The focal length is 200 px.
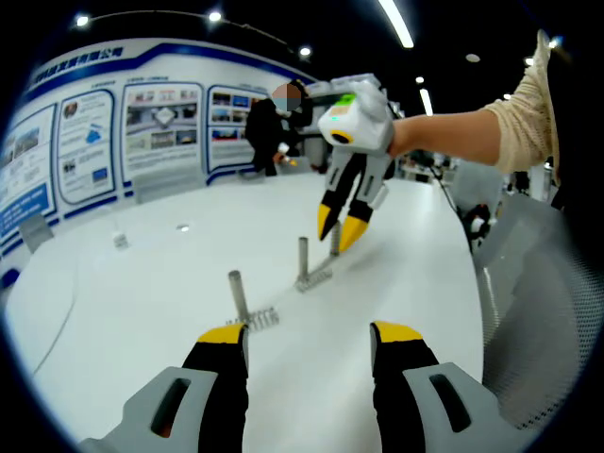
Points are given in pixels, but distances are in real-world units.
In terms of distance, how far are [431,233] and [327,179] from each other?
0.307 metres

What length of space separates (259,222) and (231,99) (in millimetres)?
2241

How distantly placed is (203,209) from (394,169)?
560 millimetres

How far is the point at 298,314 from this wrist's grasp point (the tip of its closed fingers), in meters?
0.084

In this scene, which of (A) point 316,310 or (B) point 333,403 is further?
(A) point 316,310

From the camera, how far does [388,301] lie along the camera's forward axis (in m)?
0.210

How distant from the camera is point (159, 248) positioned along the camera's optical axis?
1.036 feet

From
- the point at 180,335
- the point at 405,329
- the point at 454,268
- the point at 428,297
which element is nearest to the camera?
the point at 405,329

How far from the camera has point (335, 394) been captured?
0.365 ft

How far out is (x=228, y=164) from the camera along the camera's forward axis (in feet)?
7.016

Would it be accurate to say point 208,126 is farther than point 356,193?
Yes

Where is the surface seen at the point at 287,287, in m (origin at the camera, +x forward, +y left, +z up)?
(0.239, 0.023, -0.068)

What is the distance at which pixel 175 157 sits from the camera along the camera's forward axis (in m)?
1.618

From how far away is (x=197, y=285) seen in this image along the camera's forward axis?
230 mm

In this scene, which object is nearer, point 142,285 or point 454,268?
point 142,285

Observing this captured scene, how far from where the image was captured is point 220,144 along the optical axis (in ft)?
6.496

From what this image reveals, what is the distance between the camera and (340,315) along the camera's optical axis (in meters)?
0.193

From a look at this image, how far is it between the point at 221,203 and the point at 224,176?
5.642 ft

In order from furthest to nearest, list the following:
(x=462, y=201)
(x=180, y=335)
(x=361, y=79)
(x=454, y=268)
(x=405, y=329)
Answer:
(x=361, y=79) → (x=462, y=201) → (x=454, y=268) → (x=180, y=335) → (x=405, y=329)

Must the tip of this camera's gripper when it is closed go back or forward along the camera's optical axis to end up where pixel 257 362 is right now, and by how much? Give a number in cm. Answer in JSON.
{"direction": "forward", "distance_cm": 2.2}

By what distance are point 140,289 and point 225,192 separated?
68.8 centimetres

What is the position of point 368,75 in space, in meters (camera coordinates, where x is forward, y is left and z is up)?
(1.717, -0.728, 1.810)

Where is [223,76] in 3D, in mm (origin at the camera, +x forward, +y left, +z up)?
(1673, 966, 1816)

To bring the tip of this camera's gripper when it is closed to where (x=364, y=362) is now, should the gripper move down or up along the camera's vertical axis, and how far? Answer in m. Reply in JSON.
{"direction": "down", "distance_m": 0.051}

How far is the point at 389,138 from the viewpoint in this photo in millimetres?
202

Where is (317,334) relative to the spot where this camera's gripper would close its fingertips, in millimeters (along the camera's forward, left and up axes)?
(55, -8, -37)

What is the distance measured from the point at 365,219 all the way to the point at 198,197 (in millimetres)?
756
